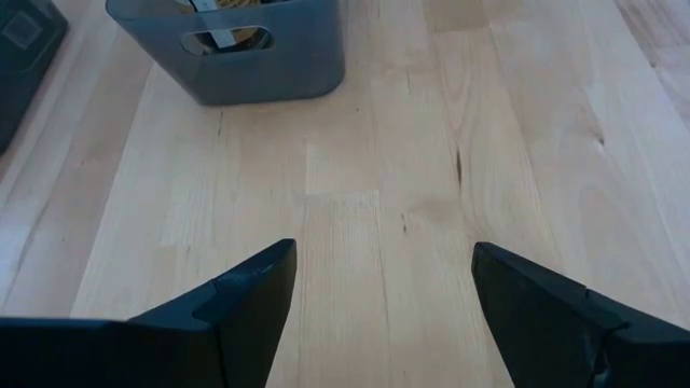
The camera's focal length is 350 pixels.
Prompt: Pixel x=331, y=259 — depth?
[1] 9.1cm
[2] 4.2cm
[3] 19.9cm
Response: 3

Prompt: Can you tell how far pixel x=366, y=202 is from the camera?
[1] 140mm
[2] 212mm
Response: 2

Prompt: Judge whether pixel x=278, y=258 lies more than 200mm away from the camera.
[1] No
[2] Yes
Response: 1

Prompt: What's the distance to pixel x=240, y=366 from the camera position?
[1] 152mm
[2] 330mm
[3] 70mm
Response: 3

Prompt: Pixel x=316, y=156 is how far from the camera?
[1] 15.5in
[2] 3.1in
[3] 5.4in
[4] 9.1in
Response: 4

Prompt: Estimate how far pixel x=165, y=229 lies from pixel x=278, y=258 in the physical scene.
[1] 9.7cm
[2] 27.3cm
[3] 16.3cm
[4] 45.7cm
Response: 3

